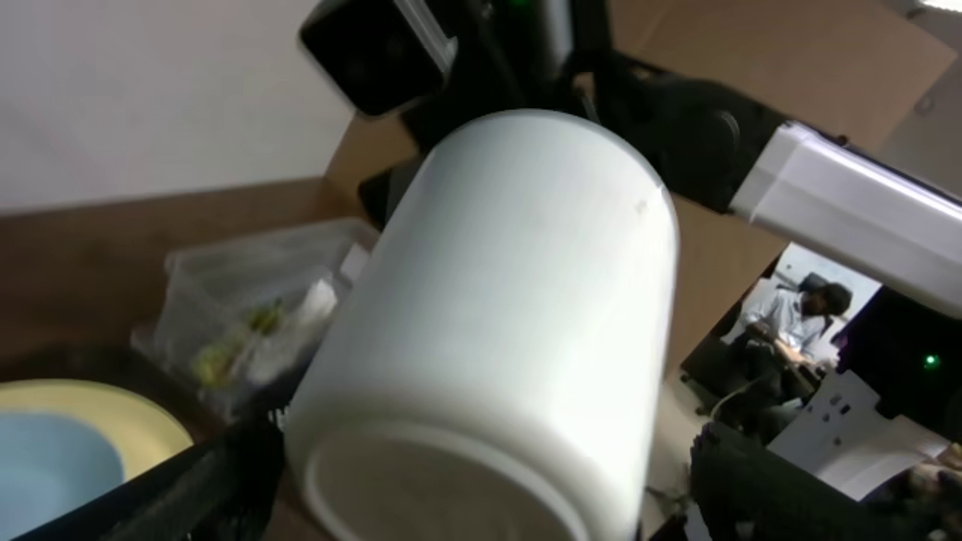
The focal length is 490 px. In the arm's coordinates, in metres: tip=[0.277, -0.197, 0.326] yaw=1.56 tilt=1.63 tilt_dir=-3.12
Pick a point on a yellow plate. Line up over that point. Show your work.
Yellow plate: at (131, 421)
Where the gripper would land: (480, 443)
Offset right in the image ≈ -0.144 m
Offset up in the image ≈ 0.238 m
Image right, in the arm's axes = (cos(yaw), sin(yaw)) = (cos(1.56), sin(1.56)) = (0.011, 1.000)
Image up, in the arm's axes = (-sin(yaw), cos(yaw)) = (-1.000, 0.011)
Move = offset right × image right + offset up × image up = -0.144 × (0.011, 1.000) + 0.238 × (-1.000, 0.011) = (-0.240, -0.141) m
Target = tip + move = (0.277, -0.197) + (-0.240, -0.141) = (0.037, -0.338) m
Distance to move = √((-0.240)² + (-0.141)²) = 0.278 m
Lined up to begin with (within 0.02 m)? 0.278 ≥ 0.02, so no
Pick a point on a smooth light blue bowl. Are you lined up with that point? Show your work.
Smooth light blue bowl: at (62, 466)
Where the gripper would land: (480, 443)
Offset right in the image ≈ -0.153 m
Offset up in the image ≈ 0.179 m (as if seen from straight overhead; perspective puts the point's pixel below the landing spot)
Image right, in the arm's axes = (cos(yaw), sin(yaw)) = (cos(1.56), sin(1.56)) = (0.011, 1.000)
Image up, in the arm's axes = (-sin(yaw), cos(yaw)) = (-1.000, 0.011)
Move = offset right × image right + offset up × image up = -0.153 × (0.011, 1.000) + 0.179 × (-1.000, 0.011) = (-0.181, -0.151) m
Target = tip + move = (0.277, -0.197) + (-0.181, -0.151) = (0.096, -0.348) m
Distance to move = √((-0.181)² + (-0.151)²) = 0.236 m
Lined up (within 0.02 m)? 0.236 ≥ 0.02, so no
